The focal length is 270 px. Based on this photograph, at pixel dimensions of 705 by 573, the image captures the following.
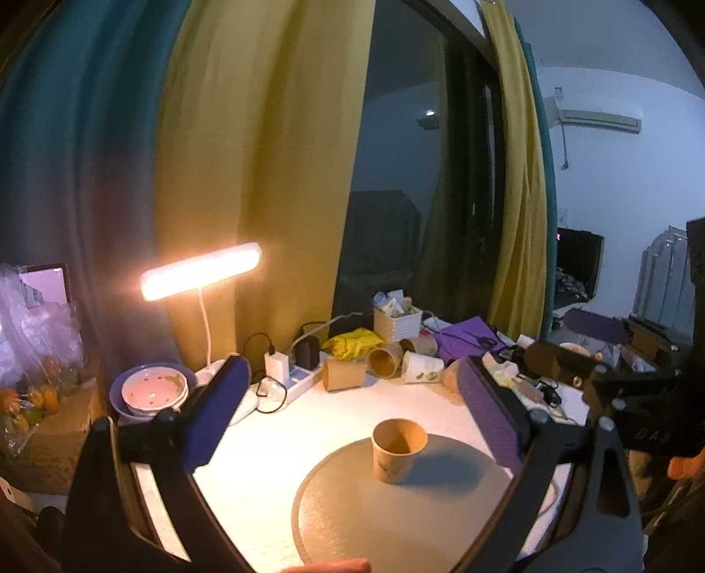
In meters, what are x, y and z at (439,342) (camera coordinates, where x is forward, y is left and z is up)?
(0.670, -0.233, -0.149)

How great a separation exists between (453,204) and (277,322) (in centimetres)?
104.5

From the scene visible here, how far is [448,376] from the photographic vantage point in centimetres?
50.2

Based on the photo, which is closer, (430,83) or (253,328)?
(253,328)

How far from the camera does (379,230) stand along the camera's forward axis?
1.05m

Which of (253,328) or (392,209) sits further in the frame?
(392,209)

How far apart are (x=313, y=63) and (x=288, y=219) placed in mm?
312

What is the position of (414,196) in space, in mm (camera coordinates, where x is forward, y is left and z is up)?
(1156, -292, 401)

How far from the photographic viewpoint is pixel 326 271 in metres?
0.56

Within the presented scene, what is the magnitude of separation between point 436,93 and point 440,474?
151.6 cm

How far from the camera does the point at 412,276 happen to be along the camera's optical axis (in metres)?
1.20

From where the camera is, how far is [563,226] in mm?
1485

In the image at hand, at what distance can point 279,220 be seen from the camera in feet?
1.53

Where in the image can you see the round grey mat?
[352,519]

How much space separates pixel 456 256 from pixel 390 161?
54.6 centimetres

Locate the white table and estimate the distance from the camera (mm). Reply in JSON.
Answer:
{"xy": [264, 462], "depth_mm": 326}

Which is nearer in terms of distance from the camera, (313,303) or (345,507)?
(345,507)

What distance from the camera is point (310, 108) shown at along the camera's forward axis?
0.41 m

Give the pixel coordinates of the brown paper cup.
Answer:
(400, 450)

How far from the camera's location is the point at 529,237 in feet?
3.35
